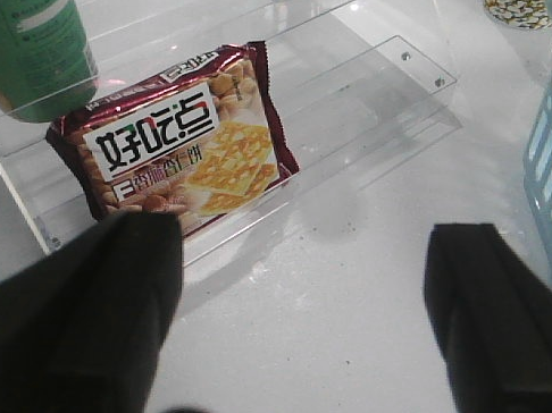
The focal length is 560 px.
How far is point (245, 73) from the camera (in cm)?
36.7
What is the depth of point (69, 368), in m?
0.072
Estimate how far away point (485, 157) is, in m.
0.477
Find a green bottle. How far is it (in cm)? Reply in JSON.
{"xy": [11, 7], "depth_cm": 29.2}
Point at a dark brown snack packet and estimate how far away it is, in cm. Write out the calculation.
Location: (186, 143)
Opposite edges: (85, 192), (274, 108)
Size in the image = sqrt((274 - 85)**2 + (192 - 108)**2) = 207 px
Physical size ~ 13.5 cm
Distance = focal length * physical size / size in the image = 560 * 13.5 / 207 = 36.5 cm
